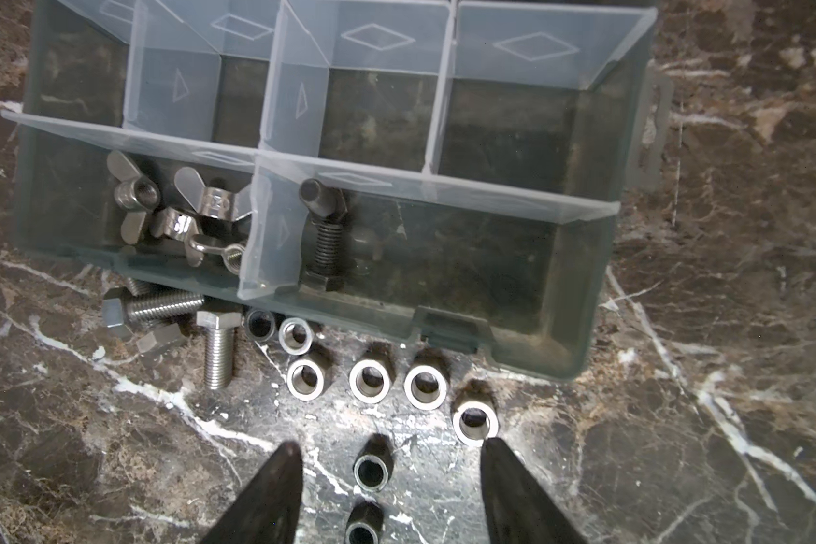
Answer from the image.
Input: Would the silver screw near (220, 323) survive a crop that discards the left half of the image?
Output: No.
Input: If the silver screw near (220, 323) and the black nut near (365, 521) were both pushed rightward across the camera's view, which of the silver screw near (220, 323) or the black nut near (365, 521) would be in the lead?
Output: The black nut.
